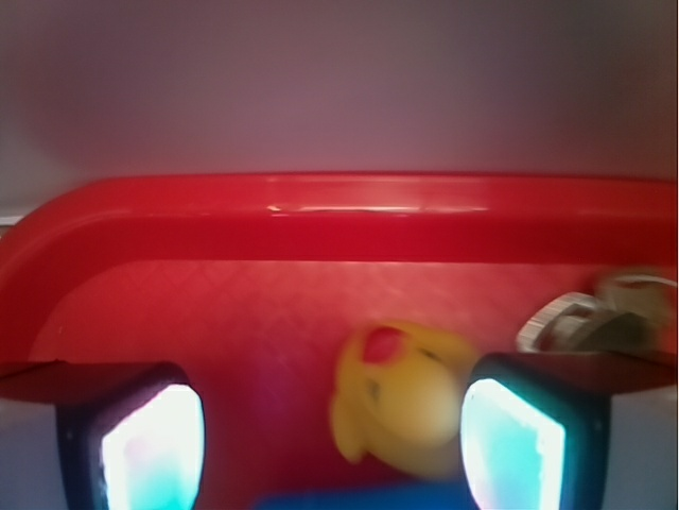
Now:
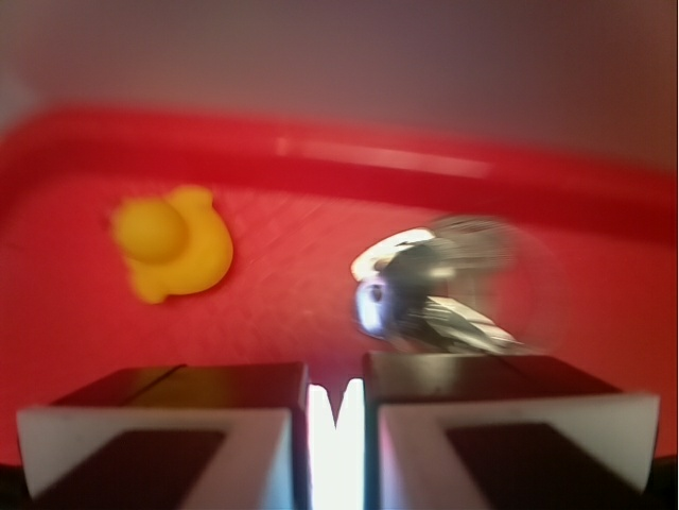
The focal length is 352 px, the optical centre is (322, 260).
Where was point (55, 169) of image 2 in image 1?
[83, 249]
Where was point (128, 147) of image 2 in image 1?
[185, 216]
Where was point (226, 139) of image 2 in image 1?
[317, 196]
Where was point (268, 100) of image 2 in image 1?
[371, 142]
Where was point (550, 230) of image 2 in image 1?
out of view
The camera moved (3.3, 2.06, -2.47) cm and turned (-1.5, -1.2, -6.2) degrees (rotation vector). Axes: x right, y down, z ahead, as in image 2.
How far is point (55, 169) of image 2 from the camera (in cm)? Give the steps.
In image 1: (83, 249)
Lens distortion: too large to triangulate
Estimated depth ≈ 12.0 cm
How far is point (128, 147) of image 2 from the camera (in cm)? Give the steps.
In image 1: (185, 216)
Lens distortion: small
Corrected for the turn = (185, 216) rotated by (1.5, 1.2, 6.2) degrees = (199, 193)
Shift in x = 199 − 128 = 71 px
Pixels from centre = 199 − 322 = -123 px
Depth = (focal length × move right − pixels from centre × move ahead) / shift = (352 × 3.3 − (-123) × (-2.47)) / 71 = (1161.6 − 303.81) / 71 = 857.79 / 71 = 12.1 cm
